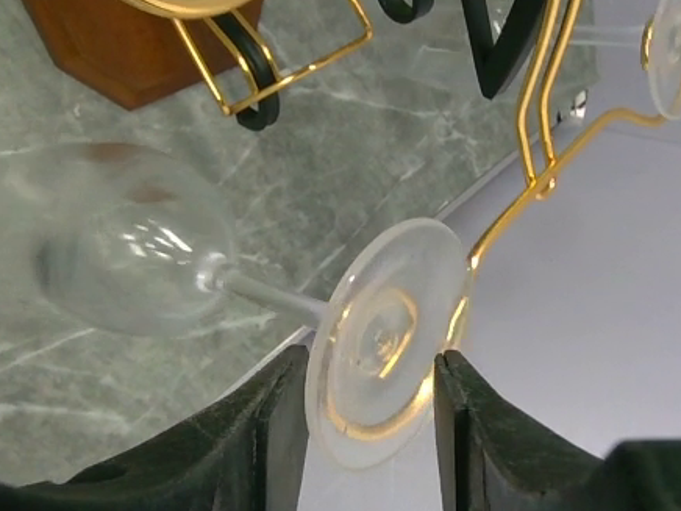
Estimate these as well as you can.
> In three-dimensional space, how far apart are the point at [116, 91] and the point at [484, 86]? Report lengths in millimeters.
About 244 mm apart.
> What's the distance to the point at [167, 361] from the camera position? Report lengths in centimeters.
Approximately 46.6 cm.
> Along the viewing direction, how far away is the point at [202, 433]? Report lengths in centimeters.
9.9 cm, roughly.
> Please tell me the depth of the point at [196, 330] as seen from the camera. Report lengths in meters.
0.473 m or so.
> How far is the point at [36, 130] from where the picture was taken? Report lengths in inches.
14.4 in, roughly.
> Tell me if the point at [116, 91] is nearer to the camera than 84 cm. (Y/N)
Y
